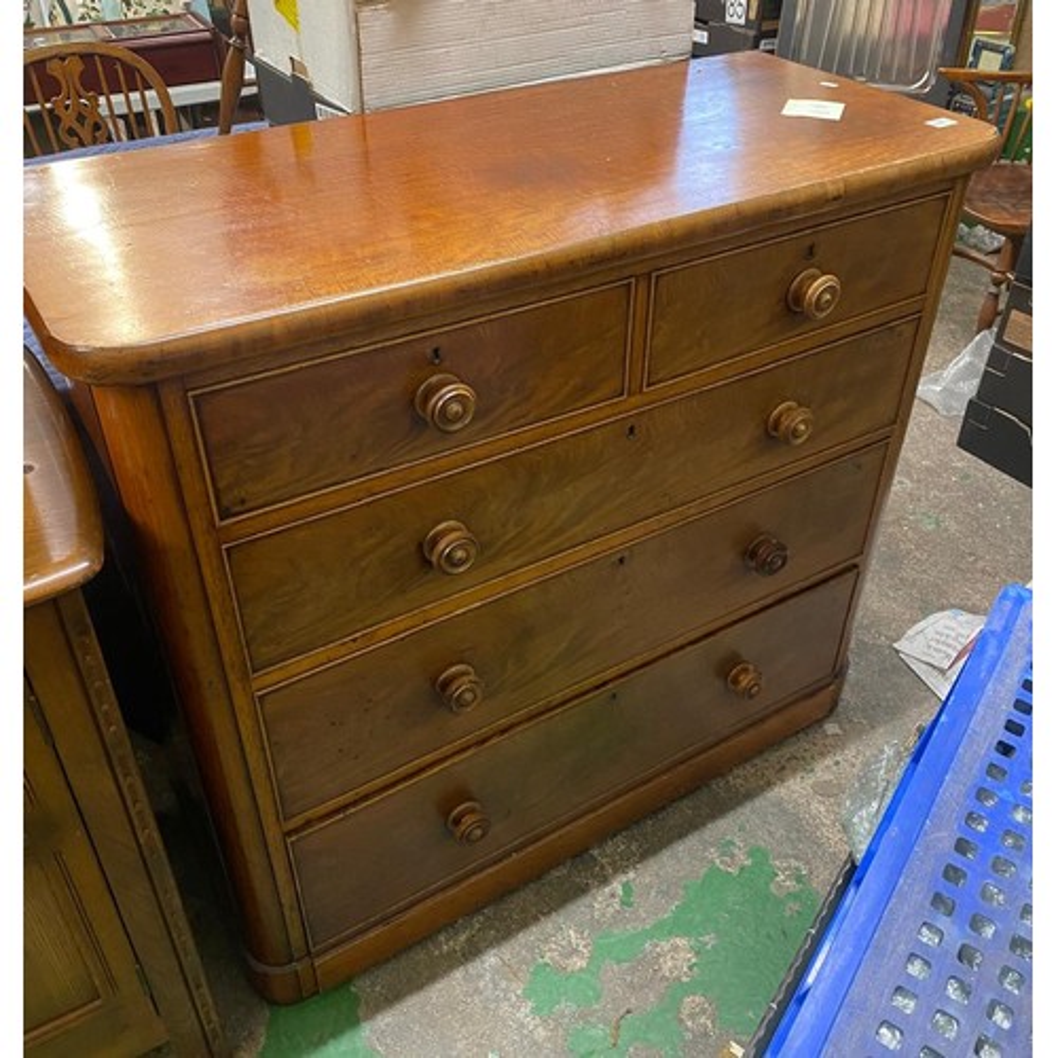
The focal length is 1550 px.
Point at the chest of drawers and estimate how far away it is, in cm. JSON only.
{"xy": [500, 453], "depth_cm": 195.7}
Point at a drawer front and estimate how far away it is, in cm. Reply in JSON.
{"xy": [551, 498], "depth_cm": 203.4}
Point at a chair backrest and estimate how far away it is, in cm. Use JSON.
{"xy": [92, 98], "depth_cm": 335.6}
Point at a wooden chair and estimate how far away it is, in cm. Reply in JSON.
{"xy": [1001, 176], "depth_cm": 357.7}
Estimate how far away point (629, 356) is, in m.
1.99
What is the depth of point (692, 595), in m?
2.27
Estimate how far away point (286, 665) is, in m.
1.94
